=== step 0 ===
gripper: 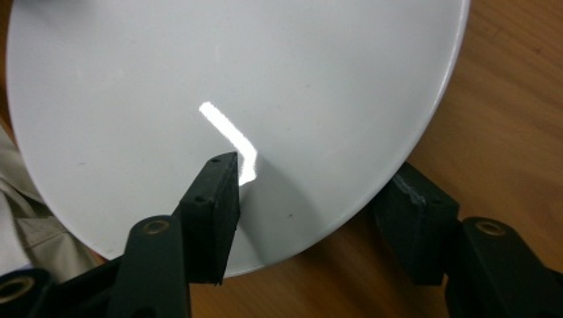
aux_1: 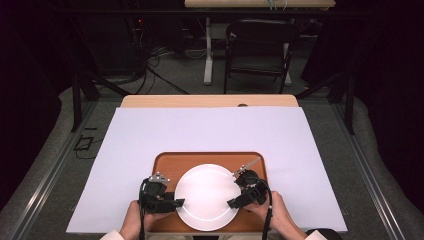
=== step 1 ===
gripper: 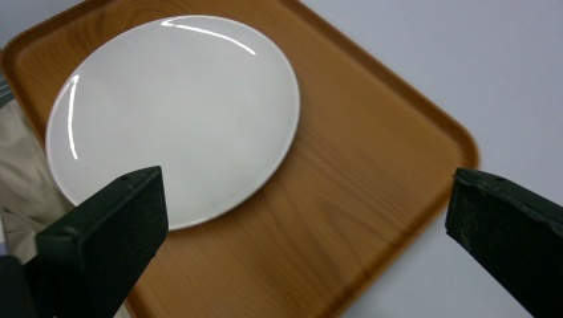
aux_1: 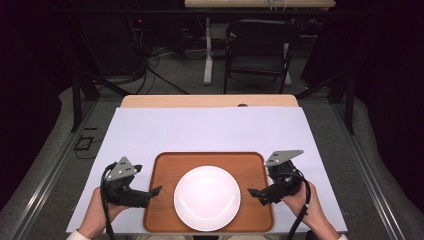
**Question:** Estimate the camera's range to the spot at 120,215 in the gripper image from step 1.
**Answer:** Approximately 6.7 centimeters.

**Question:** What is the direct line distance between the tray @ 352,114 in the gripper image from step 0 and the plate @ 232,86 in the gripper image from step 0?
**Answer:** Approximately 4.3 centimeters.

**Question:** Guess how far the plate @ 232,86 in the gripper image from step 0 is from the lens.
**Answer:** Its depth is about 10.1 centimeters.

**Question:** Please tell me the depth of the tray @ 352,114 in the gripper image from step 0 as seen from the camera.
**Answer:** About 8.6 centimeters from the camera.

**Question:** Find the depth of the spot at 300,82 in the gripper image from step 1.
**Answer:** Its depth is about 26.0 centimeters.

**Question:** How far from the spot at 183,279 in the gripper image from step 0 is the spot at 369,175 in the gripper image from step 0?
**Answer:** About 5.5 centimeters.

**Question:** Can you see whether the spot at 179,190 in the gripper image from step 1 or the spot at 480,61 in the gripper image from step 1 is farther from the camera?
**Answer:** The spot at 480,61 in the gripper image from step 1 sits farther back.

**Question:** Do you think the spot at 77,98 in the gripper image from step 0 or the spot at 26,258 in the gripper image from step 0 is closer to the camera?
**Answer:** It's the spot at 77,98 in the gripper image from step 0.

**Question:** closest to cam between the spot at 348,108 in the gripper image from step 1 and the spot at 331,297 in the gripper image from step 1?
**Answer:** That would be the spot at 331,297 in the gripper image from step 1.

